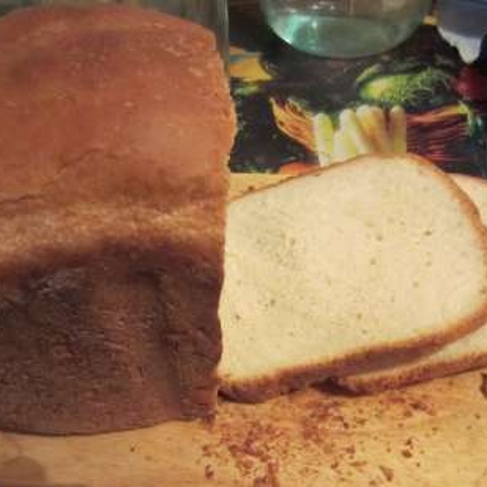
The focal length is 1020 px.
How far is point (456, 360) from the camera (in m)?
0.393
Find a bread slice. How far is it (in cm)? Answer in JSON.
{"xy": [349, 273], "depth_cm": 40.4}
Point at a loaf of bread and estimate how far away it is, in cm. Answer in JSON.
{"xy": [59, 215], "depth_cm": 31.6}
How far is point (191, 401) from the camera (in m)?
0.374
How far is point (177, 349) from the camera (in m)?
0.356
